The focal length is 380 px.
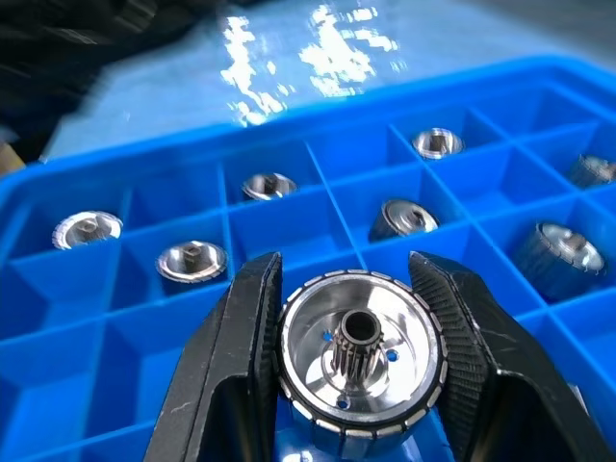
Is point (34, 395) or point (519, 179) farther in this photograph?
point (519, 179)

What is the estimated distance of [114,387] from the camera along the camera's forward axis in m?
0.14

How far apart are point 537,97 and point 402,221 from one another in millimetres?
137

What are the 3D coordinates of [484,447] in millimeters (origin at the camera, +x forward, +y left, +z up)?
(64, -31, -37)

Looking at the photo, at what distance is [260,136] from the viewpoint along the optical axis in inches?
8.32

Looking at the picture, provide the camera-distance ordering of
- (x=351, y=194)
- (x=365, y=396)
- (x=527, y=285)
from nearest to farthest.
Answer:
(x=365, y=396) → (x=527, y=285) → (x=351, y=194)

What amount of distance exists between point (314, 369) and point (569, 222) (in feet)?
0.52

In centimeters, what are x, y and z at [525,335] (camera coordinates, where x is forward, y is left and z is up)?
(6.4, -3.9, -1.8)

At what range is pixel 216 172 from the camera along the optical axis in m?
0.22

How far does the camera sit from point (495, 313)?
0.07 metres

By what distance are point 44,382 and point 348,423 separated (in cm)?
15.4

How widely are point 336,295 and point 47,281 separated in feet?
0.54

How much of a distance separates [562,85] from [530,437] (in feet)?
0.79

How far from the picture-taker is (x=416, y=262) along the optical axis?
9.8 cm

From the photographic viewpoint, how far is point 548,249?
158 millimetres

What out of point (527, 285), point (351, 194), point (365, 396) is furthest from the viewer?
point (351, 194)

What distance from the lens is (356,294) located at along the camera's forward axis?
0.279ft

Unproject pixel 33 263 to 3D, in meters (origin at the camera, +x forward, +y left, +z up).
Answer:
(0.179, 0.129, -0.015)

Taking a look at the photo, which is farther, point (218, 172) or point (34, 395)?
point (218, 172)

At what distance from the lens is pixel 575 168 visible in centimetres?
19.4

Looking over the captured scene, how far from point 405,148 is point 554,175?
2.99 inches

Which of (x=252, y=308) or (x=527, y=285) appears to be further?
(x=527, y=285)

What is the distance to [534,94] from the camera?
0.23 m
